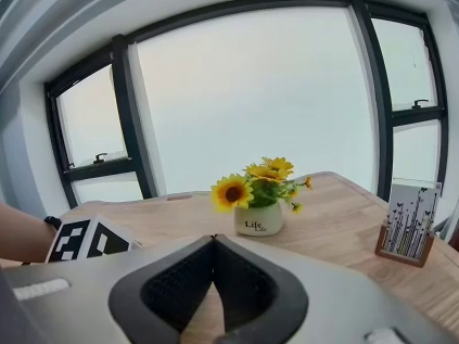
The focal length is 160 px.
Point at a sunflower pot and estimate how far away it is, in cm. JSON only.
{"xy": [253, 221], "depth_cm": 36.5}
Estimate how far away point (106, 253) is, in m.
0.129
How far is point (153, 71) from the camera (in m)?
0.993
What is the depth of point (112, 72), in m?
0.941
